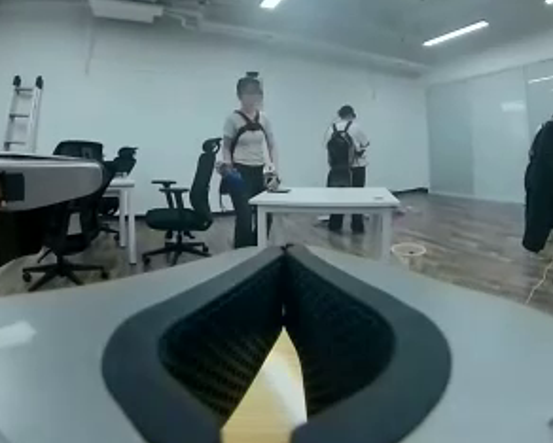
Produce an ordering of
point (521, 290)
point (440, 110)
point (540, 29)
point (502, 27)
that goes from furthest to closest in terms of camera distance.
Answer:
1. point (440, 110)
2. point (502, 27)
3. point (540, 29)
4. point (521, 290)

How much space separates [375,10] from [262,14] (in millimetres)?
2041

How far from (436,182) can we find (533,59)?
2785 millimetres

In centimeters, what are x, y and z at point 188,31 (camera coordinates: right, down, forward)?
(-134.9, -264.8, 339.8)

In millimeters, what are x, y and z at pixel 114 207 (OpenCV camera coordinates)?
(-1798, -66, 3055)

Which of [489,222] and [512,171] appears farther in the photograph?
[512,171]

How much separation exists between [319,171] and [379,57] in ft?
7.258

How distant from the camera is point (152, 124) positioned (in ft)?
11.756

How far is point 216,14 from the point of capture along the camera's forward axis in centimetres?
334.7

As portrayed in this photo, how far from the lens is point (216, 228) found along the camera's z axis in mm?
3612

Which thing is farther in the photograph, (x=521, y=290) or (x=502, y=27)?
(x=502, y=27)

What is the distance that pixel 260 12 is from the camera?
3.527 metres

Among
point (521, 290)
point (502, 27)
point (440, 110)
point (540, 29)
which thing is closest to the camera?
point (521, 290)

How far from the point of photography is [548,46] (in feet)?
8.622

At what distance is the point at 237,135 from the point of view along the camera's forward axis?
6.908 feet

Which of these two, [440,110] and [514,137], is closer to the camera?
[514,137]

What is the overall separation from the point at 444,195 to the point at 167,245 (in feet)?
15.378

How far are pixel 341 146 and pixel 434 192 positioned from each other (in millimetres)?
3156

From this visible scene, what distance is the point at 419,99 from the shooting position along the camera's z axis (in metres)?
4.913

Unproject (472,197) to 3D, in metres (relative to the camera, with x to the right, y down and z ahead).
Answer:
(3.382, -0.199, 4.454)

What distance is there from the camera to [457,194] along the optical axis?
471.3cm

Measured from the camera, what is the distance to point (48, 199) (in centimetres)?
17.8

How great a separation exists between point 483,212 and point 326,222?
227.7 centimetres
